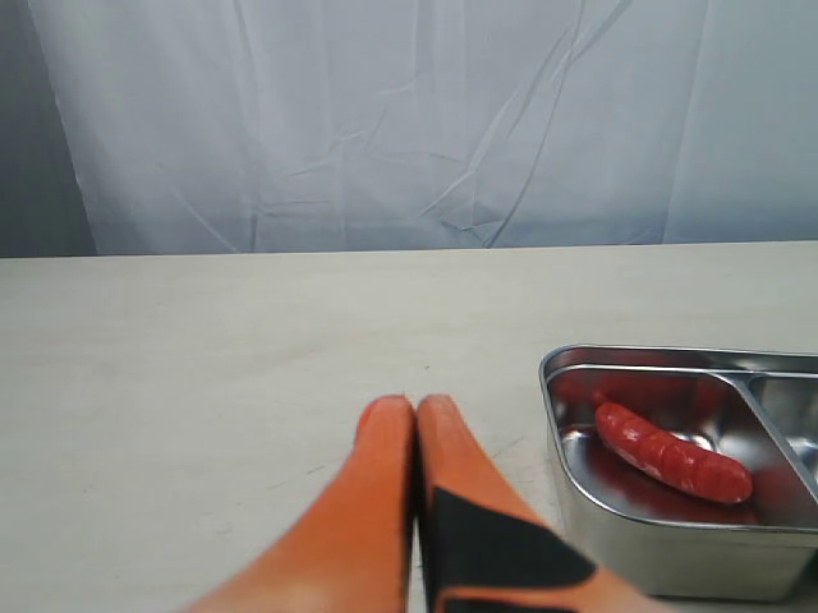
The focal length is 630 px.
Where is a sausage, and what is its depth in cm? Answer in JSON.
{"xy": [708, 475], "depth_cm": 37.0}
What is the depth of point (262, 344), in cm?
53.2
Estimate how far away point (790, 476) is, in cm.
34.2
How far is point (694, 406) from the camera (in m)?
0.426
